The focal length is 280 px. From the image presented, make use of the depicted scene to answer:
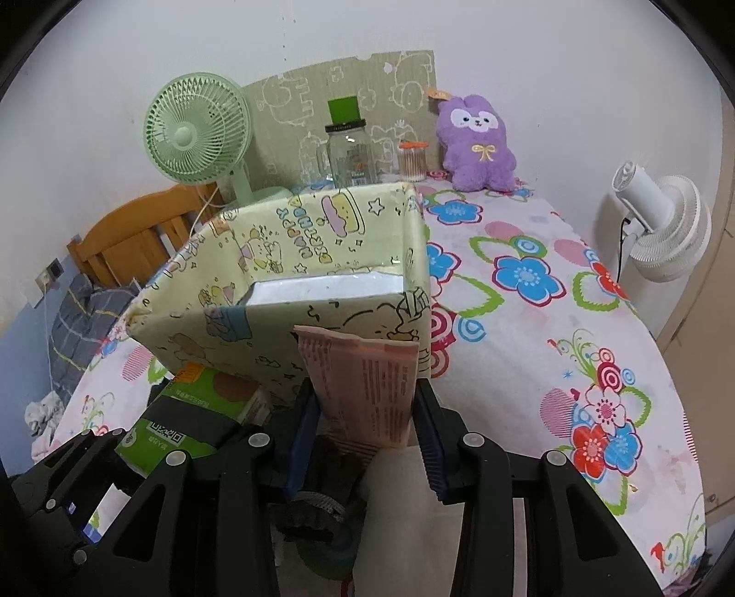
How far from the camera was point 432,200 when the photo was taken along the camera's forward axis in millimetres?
424

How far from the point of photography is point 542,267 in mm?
265

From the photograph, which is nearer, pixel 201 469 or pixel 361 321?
pixel 201 469

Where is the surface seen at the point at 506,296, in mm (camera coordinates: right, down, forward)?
(133, -17, 242)

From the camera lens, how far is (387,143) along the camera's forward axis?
0.530 m

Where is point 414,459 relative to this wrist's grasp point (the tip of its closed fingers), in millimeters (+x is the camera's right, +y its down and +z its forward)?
(24, 39, 3)

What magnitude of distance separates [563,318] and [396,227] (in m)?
0.174

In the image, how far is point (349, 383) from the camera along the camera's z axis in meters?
0.098

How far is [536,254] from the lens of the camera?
28.4 cm

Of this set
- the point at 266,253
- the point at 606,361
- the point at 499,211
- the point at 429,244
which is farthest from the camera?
the point at 499,211

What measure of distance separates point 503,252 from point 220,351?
0.974 ft

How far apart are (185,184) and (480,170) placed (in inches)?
20.92

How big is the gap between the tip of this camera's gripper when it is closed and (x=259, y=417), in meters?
0.057

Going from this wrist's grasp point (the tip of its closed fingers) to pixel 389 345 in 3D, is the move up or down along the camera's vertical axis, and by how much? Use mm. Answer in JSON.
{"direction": "up", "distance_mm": 27}

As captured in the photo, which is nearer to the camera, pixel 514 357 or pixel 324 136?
pixel 514 357

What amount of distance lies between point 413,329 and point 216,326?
97 mm

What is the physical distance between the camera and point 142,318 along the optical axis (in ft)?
0.459

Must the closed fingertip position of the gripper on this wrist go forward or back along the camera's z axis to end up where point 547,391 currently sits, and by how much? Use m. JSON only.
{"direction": "forward", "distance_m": 0.038}

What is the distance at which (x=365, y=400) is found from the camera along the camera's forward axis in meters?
0.102

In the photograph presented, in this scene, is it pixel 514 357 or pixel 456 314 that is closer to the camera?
pixel 514 357

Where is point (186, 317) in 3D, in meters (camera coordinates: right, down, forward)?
(-0.096, 0.001, 0.130)

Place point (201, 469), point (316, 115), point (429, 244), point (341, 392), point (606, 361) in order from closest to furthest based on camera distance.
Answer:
point (201, 469), point (341, 392), point (606, 361), point (429, 244), point (316, 115)

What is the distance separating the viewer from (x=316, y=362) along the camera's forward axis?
0.097m

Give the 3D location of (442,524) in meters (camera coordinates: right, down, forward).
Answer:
(0.037, 0.101, 0.105)

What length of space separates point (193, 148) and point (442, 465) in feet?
1.695

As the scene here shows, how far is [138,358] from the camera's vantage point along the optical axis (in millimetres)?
264

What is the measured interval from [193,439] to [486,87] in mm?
691
